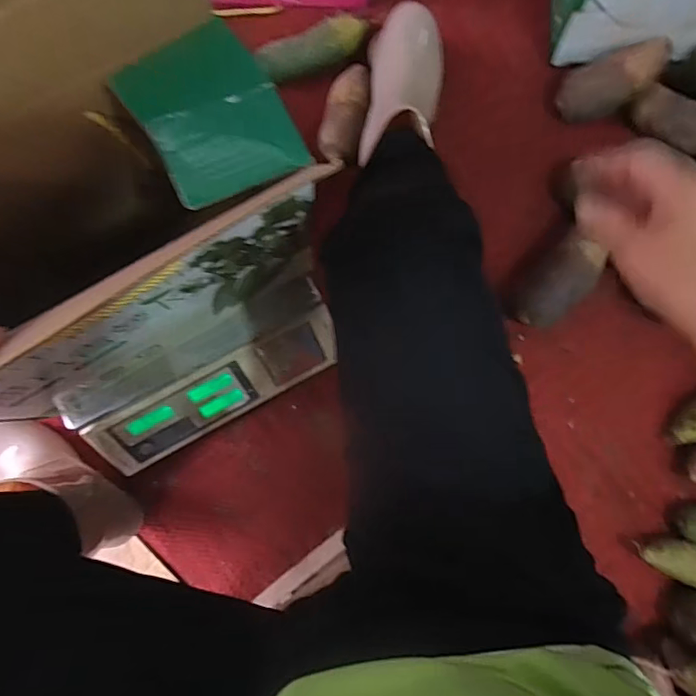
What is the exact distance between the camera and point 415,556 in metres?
0.41

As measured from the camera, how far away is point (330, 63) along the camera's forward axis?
722mm

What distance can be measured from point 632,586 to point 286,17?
963mm

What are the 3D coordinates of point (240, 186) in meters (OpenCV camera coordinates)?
(-0.073, -0.109, 0.340)

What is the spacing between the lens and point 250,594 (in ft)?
2.18

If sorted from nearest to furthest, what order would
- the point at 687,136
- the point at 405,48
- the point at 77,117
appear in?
the point at 77,117 < the point at 405,48 < the point at 687,136

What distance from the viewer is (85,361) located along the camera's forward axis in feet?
1.51

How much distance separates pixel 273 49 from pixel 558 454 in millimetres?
700

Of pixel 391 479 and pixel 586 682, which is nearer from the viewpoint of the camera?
pixel 586 682

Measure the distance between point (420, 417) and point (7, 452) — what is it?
52.4 centimetres

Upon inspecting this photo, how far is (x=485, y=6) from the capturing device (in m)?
0.76

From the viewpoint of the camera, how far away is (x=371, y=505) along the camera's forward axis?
417 millimetres

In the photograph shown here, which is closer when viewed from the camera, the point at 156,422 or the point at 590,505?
the point at 156,422

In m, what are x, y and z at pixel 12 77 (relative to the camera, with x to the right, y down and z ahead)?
(-0.225, -0.181, 0.336)

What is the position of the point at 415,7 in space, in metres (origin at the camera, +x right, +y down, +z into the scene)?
(0.082, -0.418, 0.620)

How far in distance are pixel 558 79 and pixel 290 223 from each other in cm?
58.2

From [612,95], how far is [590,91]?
0.107ft

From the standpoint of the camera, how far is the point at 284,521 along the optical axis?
2.241 ft

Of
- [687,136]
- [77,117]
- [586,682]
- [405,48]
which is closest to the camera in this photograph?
[586,682]

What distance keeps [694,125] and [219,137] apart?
0.71 m

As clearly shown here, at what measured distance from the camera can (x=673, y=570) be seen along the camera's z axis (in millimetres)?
661

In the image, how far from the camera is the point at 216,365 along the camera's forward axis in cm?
62.3
